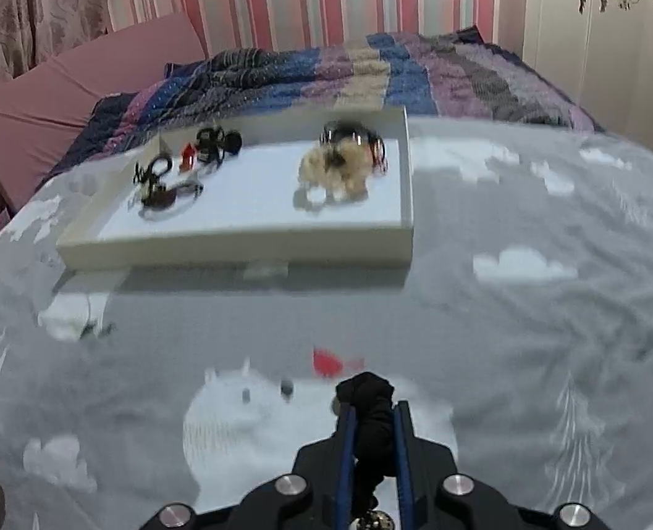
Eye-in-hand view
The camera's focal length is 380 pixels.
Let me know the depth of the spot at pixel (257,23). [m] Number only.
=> 2.432
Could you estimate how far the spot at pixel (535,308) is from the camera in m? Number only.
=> 0.222
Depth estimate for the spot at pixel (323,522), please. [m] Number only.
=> 0.061
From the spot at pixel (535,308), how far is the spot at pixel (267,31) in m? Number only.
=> 2.948
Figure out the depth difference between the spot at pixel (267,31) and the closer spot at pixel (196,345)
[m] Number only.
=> 2.235
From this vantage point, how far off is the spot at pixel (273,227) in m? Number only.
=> 0.261
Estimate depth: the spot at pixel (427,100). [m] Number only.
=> 1.112
